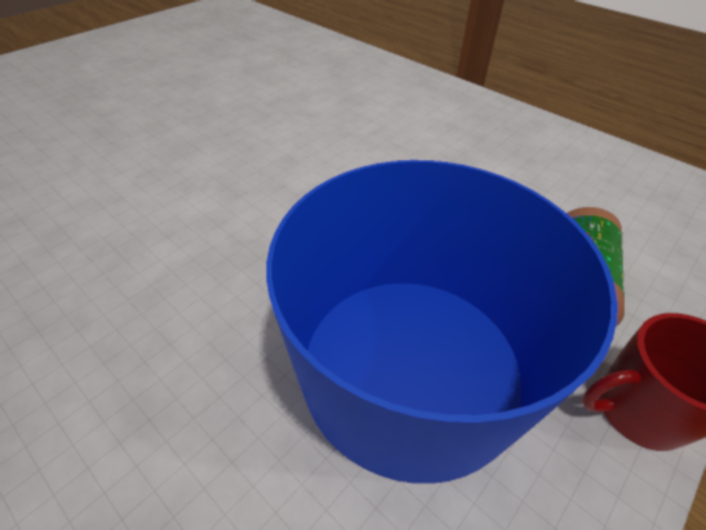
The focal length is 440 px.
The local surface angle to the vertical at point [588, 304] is 5 deg.
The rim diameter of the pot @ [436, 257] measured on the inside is 9 inches.
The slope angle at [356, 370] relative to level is 0 deg.
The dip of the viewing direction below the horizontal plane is 47 deg.
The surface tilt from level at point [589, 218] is 16 deg.
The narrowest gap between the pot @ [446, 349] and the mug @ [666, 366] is 1 inch.
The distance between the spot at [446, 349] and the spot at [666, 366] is 8 inches.
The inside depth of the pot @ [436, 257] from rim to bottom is 6 inches.
